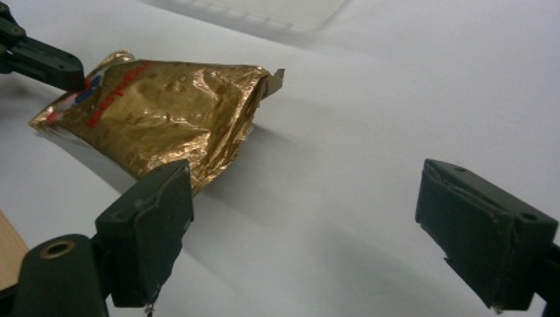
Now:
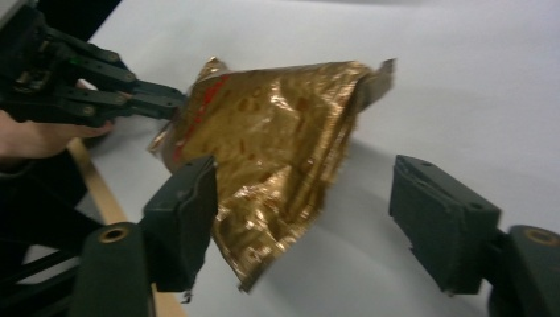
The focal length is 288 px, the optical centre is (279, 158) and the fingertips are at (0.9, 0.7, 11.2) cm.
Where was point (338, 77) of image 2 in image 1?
[248, 74]
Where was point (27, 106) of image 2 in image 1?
out of view
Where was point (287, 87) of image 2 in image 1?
[209, 77]
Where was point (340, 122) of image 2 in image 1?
[248, 103]
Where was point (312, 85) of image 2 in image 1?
[229, 77]
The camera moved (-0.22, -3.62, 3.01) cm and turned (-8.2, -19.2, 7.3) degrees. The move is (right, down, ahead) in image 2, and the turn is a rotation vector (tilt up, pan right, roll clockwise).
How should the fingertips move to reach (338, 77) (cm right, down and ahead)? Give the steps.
Match in image 1: (248, 74)
Lens distortion: small
Corrected for the turn = (248, 74) rotated by (8.2, 19.2, -7.3) degrees = (333, 24)
Parallax in y = 24 − 77 = -53 px
Pixels from centre = 24 − 158 = -134 px
Depth = (focal length × move down − pixels from centre × move ahead) / parallax = (288 × (-3.62) − (-134) × 3.01) / (-53) = (-1042.56 − (-403.34)) / (-53) = -639.22 / (-53) = 12.1 cm
Right of the camera = (x − centre x) × depth / focal length = (338 − 279) × 12.1 / 288 = 2.5 cm
Down from the camera = (y − centre y) × depth / focal length = (77 − 158) × 12.1 / 288 = -3.4 cm
Offset = (right, down, depth) − fingertips = (2.5, -3.4, 12.1) − (0.9, 0.7, 11.2) = (1.6, -4.1, 0.9) cm
Between the fingers? no
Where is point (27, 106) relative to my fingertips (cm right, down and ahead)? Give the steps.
Match in image 1: out of view, so can't triangulate
Estimated depth ≈ 19.3 cm
Right of the camera ≈ -17.1 cm
Down from the camera ≈ -3.5 cm
Offset = (right, down, depth) − fingertips = (-17.1, -3.5, 19.3) − (0.9, 0.7, 11.2) = (-18.0, -4.2, 8.1) cm
Between the fingers? no
